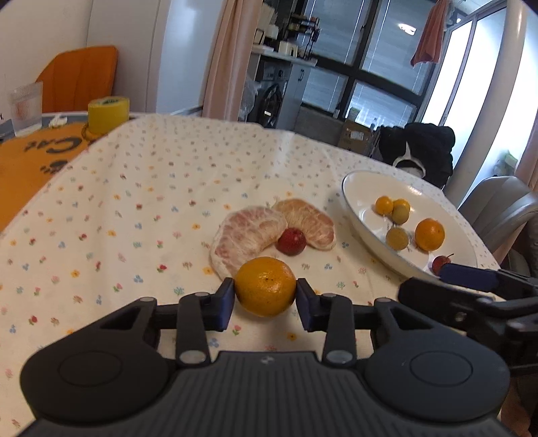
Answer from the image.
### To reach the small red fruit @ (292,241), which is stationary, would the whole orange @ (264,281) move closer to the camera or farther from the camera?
farther

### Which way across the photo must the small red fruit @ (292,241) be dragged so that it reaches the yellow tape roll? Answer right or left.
left

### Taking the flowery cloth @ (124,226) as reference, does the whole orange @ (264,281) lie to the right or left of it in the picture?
right

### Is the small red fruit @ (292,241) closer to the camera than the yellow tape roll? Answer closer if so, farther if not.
closer

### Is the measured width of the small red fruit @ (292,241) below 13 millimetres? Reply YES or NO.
NO

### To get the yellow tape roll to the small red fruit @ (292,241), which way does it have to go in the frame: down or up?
down

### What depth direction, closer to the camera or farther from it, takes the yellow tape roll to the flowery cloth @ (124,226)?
closer

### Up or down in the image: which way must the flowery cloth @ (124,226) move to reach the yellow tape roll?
up

